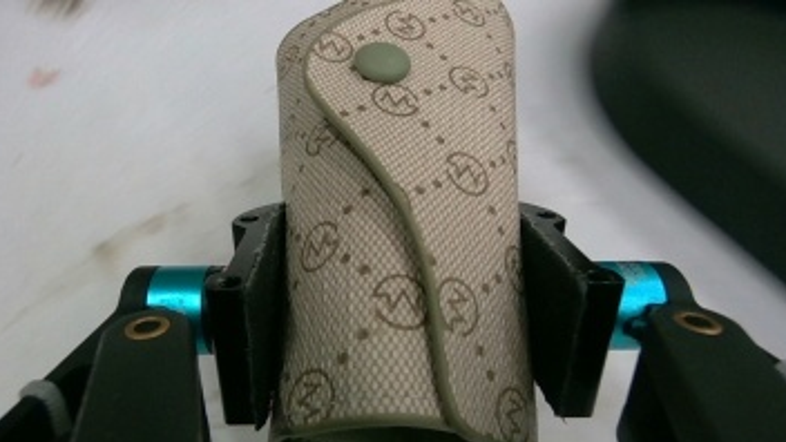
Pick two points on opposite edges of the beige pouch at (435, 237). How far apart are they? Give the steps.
Physical size ≈ 4.3 cm
Edge pixels: (289, 237), (516, 237)
Apparent size = 516 − 289 = 227 px
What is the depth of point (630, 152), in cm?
17.5
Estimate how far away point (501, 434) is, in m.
0.078
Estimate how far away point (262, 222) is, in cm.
9.5
